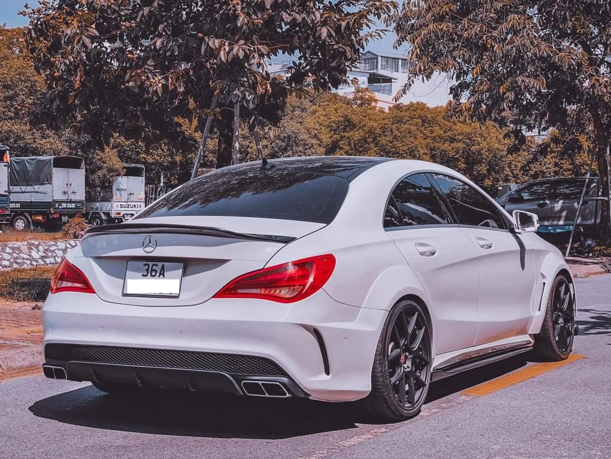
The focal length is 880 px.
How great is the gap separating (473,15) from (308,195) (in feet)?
46.2

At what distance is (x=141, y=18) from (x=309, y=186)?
5.48m

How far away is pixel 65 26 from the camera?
9594 millimetres

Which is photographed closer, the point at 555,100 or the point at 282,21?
the point at 282,21

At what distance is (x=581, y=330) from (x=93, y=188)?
126ft

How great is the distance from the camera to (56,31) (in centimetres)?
1019

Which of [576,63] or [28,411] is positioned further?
[576,63]

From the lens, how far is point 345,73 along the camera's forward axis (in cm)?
1072

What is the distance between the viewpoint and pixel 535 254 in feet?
22.5

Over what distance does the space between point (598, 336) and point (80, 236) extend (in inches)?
551

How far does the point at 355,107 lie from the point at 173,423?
64795 millimetres

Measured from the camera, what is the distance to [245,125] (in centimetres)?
1188

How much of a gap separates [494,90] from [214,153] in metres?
35.9

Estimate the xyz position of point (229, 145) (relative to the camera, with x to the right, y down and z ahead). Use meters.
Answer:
(-1.00, -1.11, 11.62)

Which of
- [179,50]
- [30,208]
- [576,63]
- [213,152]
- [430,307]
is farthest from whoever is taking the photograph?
[213,152]

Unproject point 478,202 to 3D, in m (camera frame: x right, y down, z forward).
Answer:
(1.28, -0.20, 6.50)

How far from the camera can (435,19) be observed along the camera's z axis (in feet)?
61.5

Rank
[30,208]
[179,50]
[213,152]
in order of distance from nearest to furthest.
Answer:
1. [179,50]
2. [30,208]
3. [213,152]

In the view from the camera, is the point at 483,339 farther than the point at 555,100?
No

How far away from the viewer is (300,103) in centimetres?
6322

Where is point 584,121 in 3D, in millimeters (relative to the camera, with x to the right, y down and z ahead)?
(7205, -2781, 22703)

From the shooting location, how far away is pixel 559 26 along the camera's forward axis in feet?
61.6

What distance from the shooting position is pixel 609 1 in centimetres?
1797
